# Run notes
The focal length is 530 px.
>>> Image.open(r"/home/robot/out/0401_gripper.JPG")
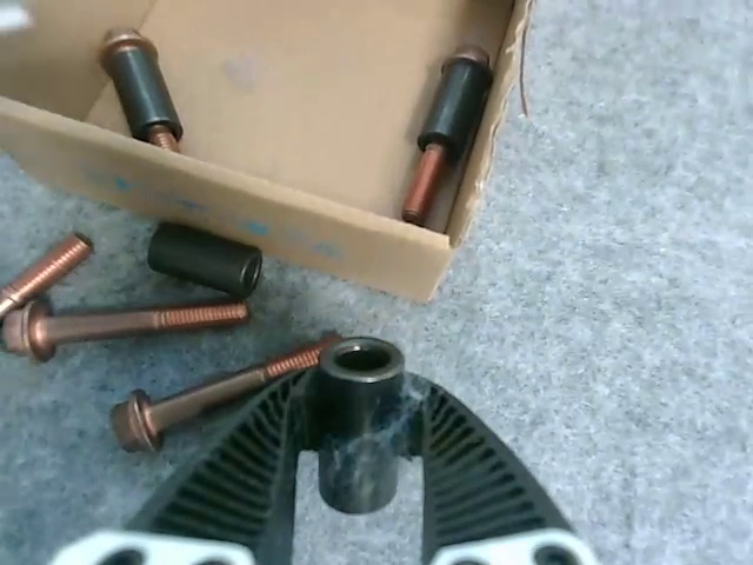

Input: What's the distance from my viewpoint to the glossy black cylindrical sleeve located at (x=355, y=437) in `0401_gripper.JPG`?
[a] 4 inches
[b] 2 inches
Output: [a]
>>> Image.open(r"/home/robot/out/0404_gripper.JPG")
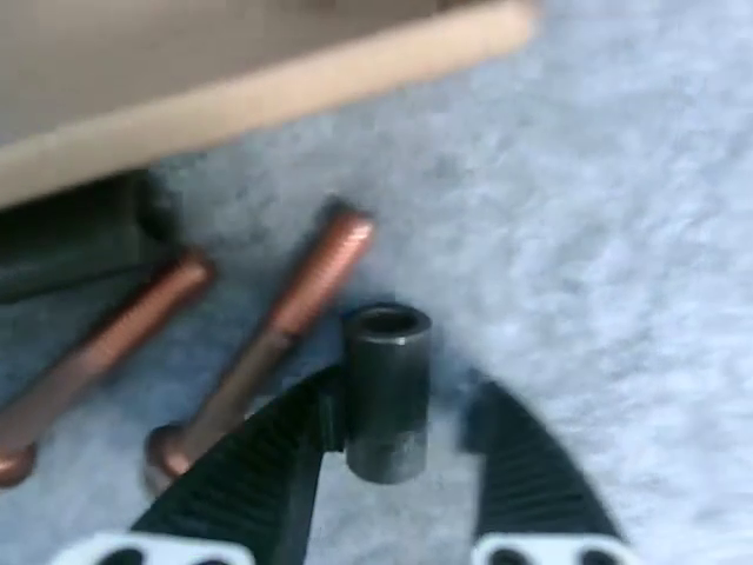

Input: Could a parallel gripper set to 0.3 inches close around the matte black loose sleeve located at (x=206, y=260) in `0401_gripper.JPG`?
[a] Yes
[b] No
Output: [b]
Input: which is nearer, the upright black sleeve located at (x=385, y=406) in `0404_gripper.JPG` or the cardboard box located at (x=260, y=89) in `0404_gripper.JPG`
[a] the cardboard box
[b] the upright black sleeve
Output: [a]
